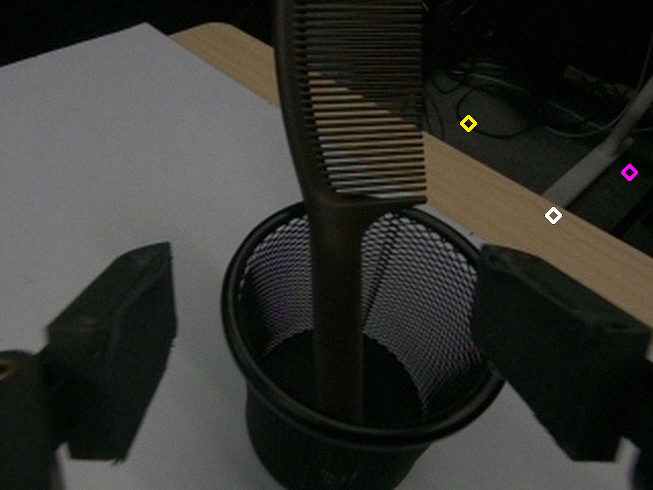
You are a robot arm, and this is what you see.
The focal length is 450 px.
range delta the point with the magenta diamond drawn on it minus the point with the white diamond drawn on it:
112.9 cm
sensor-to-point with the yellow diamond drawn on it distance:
161.3 cm
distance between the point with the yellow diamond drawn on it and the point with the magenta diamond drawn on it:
51.3 cm
